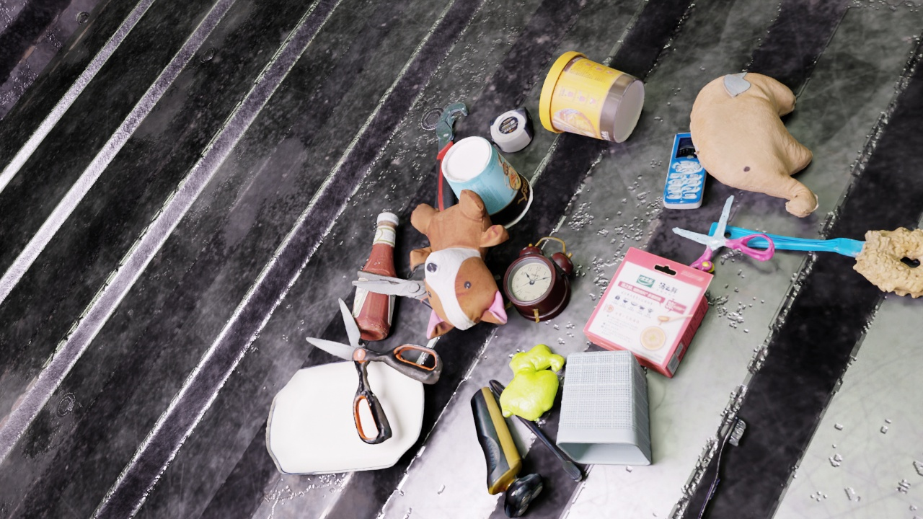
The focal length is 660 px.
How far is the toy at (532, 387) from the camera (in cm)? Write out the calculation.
Edge pixels: (543, 344), (521, 417)
True size parallel to the image plane ~ 9.7 cm
Size in the image = sqrt((543 - 521)**2 + (417 - 344)**2) = 76 px
Depth = focal length * true size / size in the image = 660 * 9.7 / 76 = 84.2 cm
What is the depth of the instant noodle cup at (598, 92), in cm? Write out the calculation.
Edge pixels: (543, 82), (639, 119)
True size parallel to the image plane ~ 14.8 cm
Size in the image = sqrt((639 - 543)**2 + (119 - 82)**2) = 103 px
Depth = focal length * true size / size in the image = 660 * 14.8 / 103 = 94.8 cm
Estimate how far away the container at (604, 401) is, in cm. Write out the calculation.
Edge pixels: (607, 350), (607, 464)
True size parallel to the image plane ~ 13.1 cm
Size in the image = 464 - 350 = 114 px
Depth = focal length * true size / size in the image = 660 * 13.1 / 114 = 75.8 cm
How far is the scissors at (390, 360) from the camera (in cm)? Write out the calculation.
Edge pixels: (338, 301), (436, 382)
True size parallel to the image plane ~ 17.6 cm
Size in the image = sqrt((436 - 338)**2 + (382 - 301)**2) = 127 px
Depth = focal length * true size / size in the image = 660 * 17.6 / 127 = 91.5 cm
